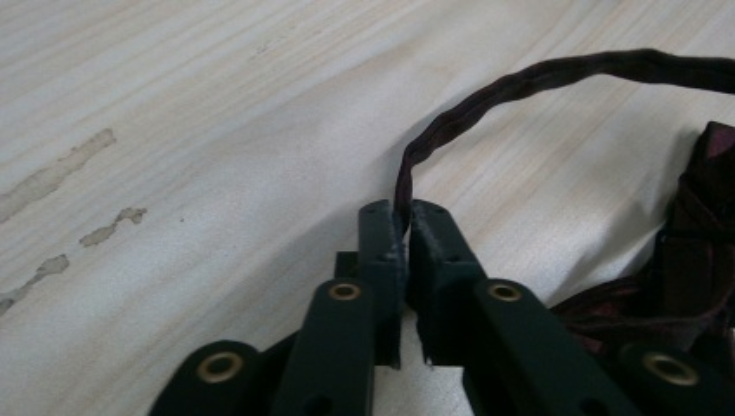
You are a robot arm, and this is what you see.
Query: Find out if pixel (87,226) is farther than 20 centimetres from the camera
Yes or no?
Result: No.
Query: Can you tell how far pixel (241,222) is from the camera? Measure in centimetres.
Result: Approximately 11.1 centimetres.
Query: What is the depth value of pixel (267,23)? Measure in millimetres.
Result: Approximately 130 millimetres.
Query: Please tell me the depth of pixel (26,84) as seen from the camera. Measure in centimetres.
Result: Approximately 11.6 centimetres.
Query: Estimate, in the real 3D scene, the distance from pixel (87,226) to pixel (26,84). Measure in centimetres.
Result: Approximately 5.2 centimetres.
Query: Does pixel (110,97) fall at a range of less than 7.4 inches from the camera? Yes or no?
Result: Yes.
